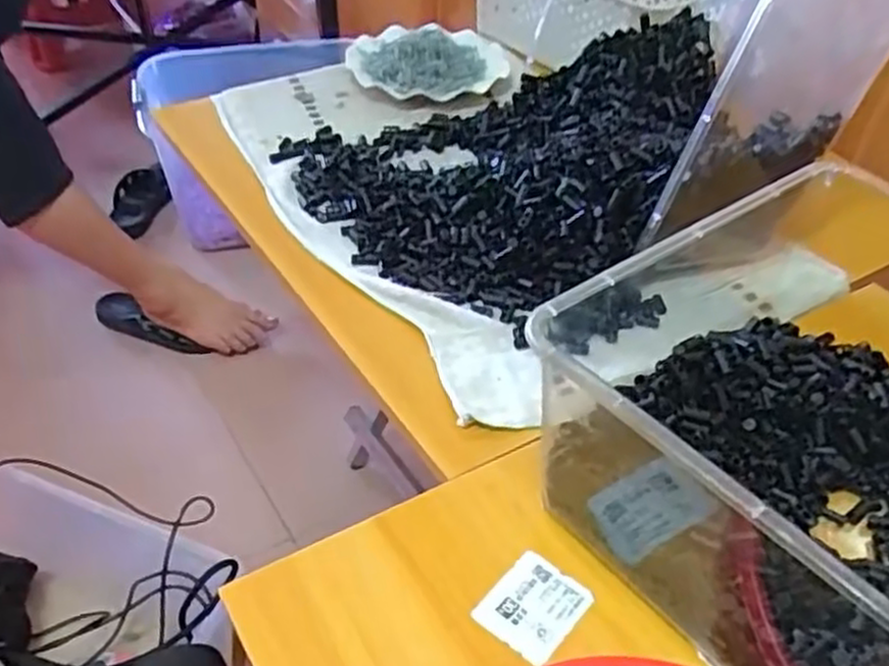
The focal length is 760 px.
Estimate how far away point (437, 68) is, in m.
0.83
